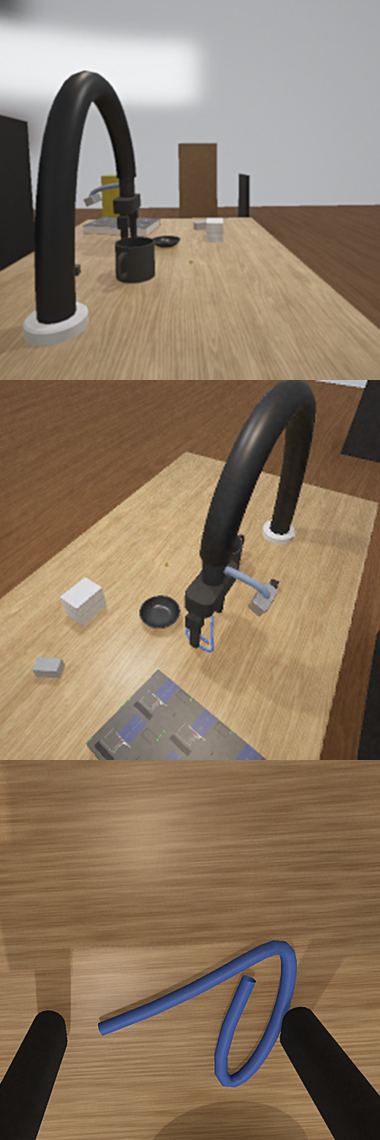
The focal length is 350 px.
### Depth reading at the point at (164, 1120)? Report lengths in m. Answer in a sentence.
The distance between the lens and the point at (164, 1120) is 0.182 m.

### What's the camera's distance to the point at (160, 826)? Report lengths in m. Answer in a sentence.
The point at (160, 826) lies at roughly 0.127 m from the camera.

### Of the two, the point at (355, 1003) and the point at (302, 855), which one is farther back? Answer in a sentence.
Of the two, the point at (355, 1003) and the point at (302, 855), the farther is the point at (355, 1003).

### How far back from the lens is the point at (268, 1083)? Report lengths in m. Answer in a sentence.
The camera sees the point at (268, 1083) at a depth of 0.181 m.

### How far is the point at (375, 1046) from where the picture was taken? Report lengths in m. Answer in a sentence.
The camera sees the point at (375, 1046) at a depth of 0.180 m.

